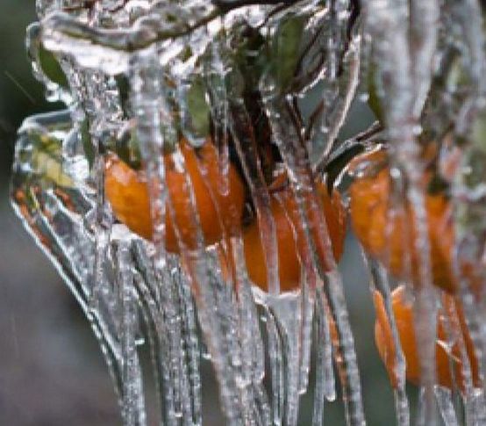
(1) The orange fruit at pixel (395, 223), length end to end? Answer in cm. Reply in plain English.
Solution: About 6.1 cm.
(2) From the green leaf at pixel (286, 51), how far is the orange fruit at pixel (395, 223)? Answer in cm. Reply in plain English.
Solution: It's about 9.6 cm.
